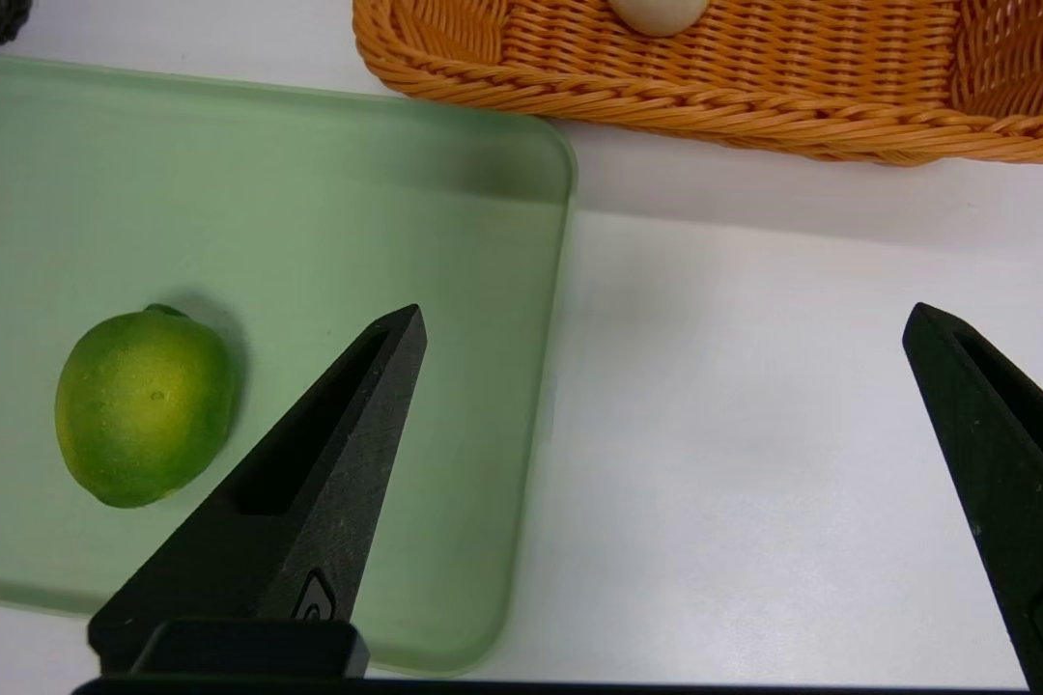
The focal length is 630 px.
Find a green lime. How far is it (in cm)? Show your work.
Location: (144, 404)
Edge pixels: (109, 318), (181, 488)
Apparent size = √((181 - 109)² + (488 - 318)²) = 185 px
True size ≈ 7.8 cm
Distance = focal length · true size / apparent size = 630 · 7.8 / 185 = 26.6 cm
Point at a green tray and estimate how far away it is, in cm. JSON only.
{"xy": [372, 192], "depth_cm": 32.2}
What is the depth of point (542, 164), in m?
0.32
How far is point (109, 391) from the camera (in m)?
0.25
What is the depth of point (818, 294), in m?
0.31
